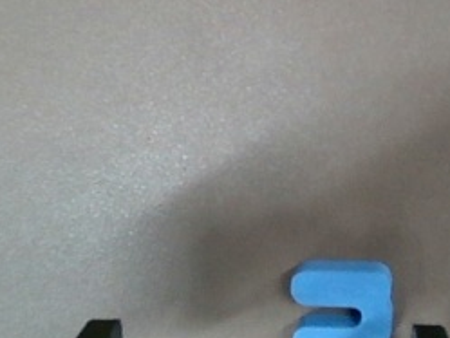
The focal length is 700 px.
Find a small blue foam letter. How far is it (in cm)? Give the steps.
Position in the image: (342, 337)
Opposite edges: (293, 337), (389, 337)
Apparent size = 389 - 293 = 96 px
Actual size ~ 2.3 cm
Depth = focal length * actual size / apparent size = 700 * 2.3 / 96 = 16.8 cm
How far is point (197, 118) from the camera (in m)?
0.174
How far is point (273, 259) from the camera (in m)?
0.177
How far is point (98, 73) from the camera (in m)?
0.176
